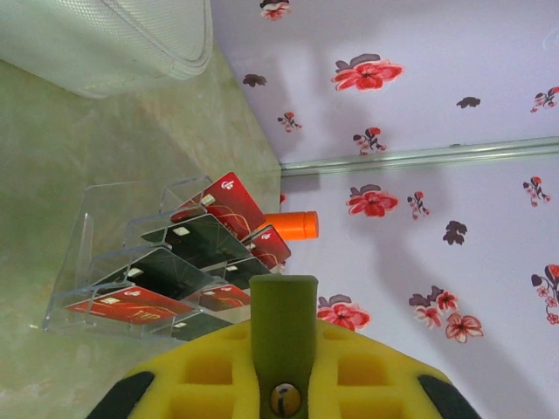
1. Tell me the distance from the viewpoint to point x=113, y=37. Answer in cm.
18.0 centimetres
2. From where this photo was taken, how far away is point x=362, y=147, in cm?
81.4 centimetres
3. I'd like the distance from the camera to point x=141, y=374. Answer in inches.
2.5 inches
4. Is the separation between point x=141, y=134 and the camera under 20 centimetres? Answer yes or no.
No
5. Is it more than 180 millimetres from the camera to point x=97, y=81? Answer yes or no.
Yes
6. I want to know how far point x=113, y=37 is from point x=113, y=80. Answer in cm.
5.2 centimetres
